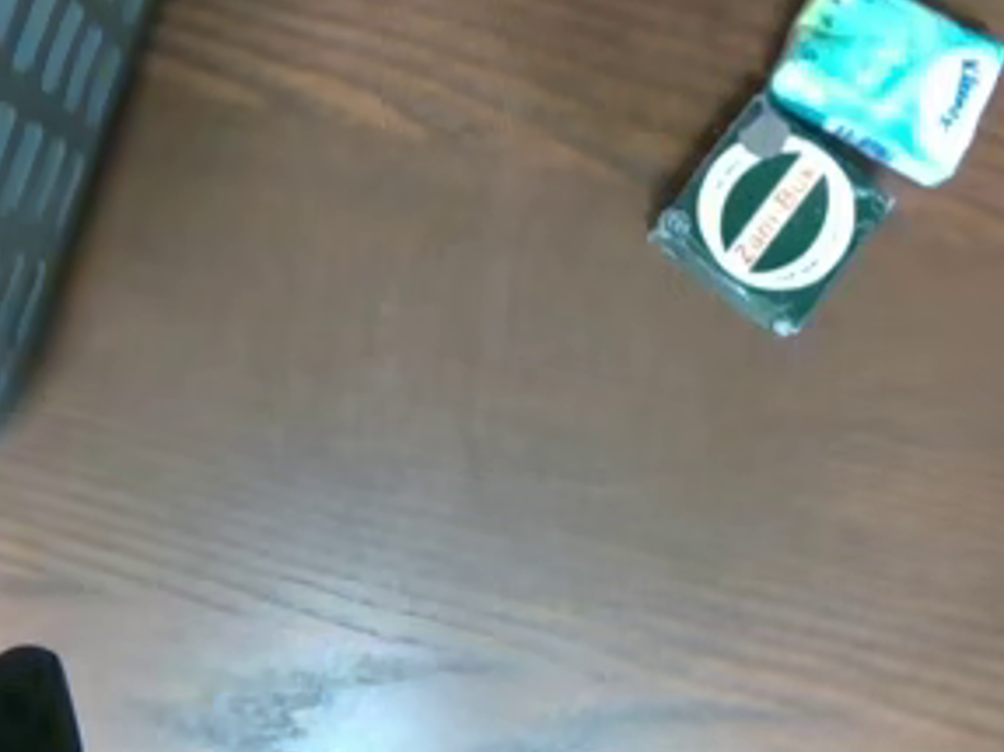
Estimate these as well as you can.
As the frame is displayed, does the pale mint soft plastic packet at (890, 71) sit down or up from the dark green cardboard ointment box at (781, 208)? Up
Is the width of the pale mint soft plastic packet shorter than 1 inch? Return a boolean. False
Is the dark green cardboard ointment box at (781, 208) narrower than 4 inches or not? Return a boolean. True
